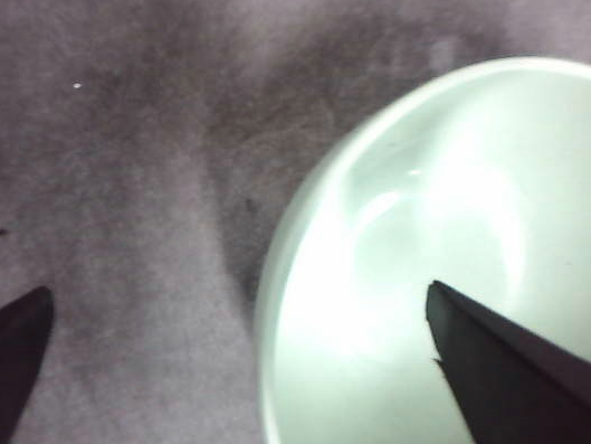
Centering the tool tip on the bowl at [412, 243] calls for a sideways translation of 57 mm to the right.
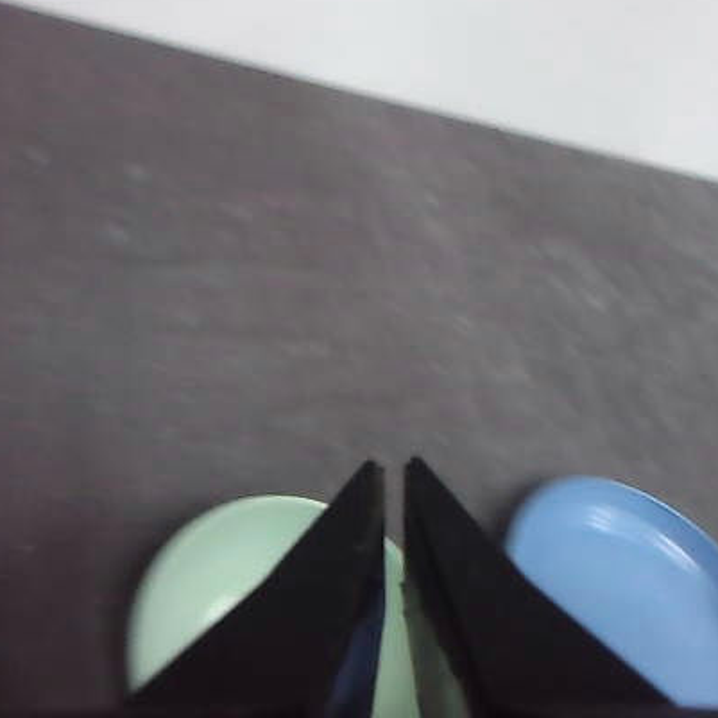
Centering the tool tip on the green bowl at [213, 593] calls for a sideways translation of 84 mm to the left.
